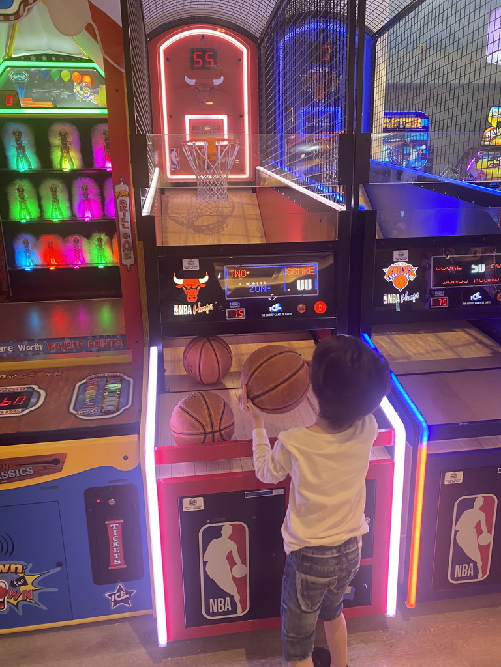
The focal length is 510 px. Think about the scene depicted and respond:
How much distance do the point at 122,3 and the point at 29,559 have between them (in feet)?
7.28

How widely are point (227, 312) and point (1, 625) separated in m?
1.59

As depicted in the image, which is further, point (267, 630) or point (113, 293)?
point (113, 293)

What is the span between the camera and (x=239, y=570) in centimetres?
198

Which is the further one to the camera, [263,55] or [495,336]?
[263,55]

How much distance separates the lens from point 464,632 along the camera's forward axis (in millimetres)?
2105

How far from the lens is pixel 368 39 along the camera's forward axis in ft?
13.3

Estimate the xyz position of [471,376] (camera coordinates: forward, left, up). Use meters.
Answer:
(2.41, -1.04, -0.20)

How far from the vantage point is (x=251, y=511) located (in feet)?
6.35

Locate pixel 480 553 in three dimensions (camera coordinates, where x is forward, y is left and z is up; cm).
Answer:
(212, -95, -91)

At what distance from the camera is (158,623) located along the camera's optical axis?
6.43 ft

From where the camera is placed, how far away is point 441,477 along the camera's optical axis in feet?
6.59

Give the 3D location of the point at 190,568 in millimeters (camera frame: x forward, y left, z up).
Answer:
(1946, 229, -893)

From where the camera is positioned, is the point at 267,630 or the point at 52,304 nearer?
the point at 267,630

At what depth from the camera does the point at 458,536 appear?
2086mm

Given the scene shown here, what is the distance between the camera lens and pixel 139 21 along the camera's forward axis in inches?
128

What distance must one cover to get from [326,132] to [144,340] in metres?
1.47

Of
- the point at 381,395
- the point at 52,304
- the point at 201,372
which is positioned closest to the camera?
the point at 381,395

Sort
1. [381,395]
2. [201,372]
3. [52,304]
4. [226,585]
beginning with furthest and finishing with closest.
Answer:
[52,304] > [201,372] > [226,585] > [381,395]

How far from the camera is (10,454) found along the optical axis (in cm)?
195

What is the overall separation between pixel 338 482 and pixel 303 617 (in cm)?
49

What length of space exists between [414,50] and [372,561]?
142 inches

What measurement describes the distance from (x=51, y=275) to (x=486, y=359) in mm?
3671
